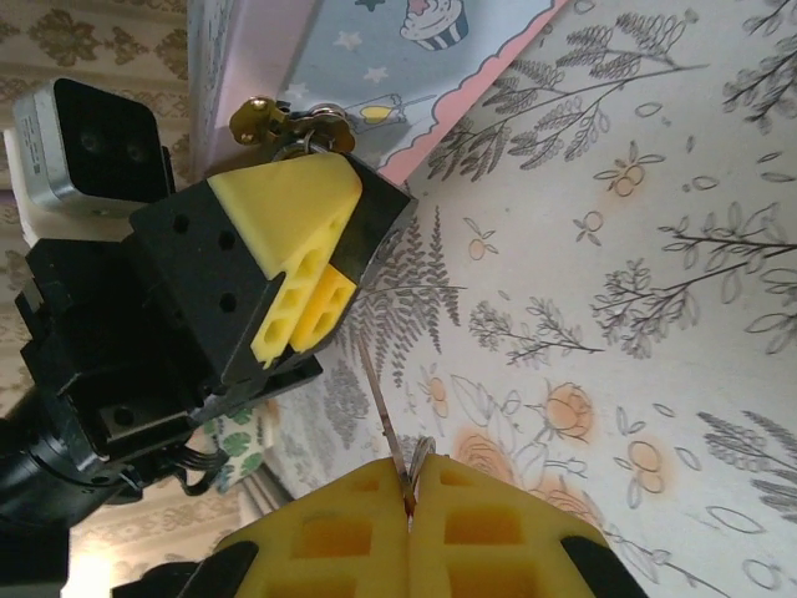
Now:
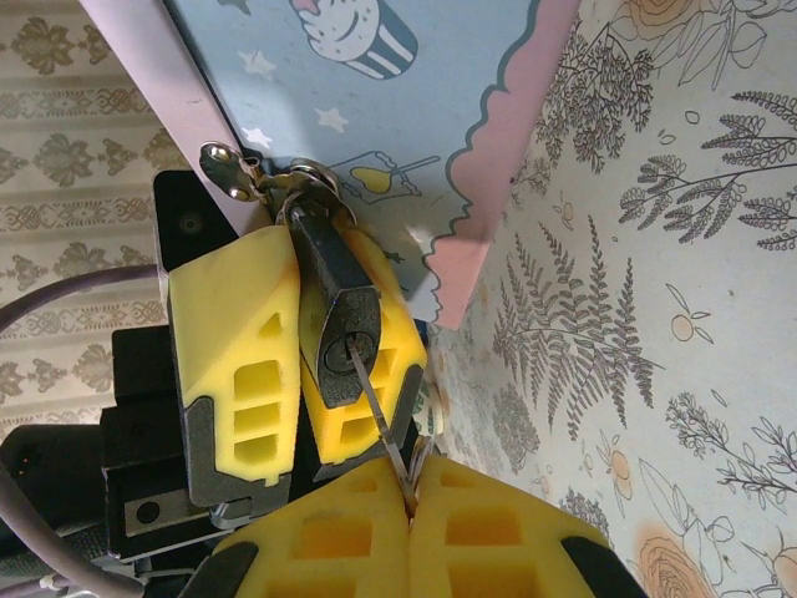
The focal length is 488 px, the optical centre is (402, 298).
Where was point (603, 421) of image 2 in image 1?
[422, 357]
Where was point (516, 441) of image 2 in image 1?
[347, 415]
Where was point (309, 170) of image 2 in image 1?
moved
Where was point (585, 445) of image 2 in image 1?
[409, 386]
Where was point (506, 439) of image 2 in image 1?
[337, 418]
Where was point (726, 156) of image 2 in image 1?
[498, 108]
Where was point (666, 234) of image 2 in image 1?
[462, 178]
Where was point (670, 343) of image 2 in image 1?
[469, 265]
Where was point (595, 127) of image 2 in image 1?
hidden
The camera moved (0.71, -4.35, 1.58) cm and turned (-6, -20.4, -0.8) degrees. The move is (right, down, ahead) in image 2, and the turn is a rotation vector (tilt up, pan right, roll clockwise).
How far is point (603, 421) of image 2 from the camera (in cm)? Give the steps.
In image 1: (422, 357)
Lens distortion: small
Without the rotation = (422, 357) rotated by (6, 20.4, 0.8) degrees = (605, 309)
Disparity in y = 309 − 421 = -112 px
Pixels from centre = 309 − 298 = 11 px
Depth = (focal length × move down − pixels from centre × move ahead) ÷ disparity = (488 × (-4.35) − 11 × 1.58) ÷ (-112) = (-2122.8 − 17.38) ÷ (-112) = -2140.18 ÷ (-112) = 19.1 cm
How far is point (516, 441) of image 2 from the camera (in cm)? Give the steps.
In image 1: (347, 415)
Lens distortion: small
Without the rotation = (347, 415) rotated by (6, 20.4, 0.8) degrees = (522, 364)
Disparity in y = 364 − 441 = -77 px
Pixels from centre = 364 − 298 = 66 px
Depth = (focal length × move down − pixels from centre × move ahead) ÷ disparity = (488 × (-4.35) − 66 × 1.58) ÷ (-77) = (-2122.8 − 104.28) ÷ (-77) = -2227.08 ÷ (-77) = 28.9 cm
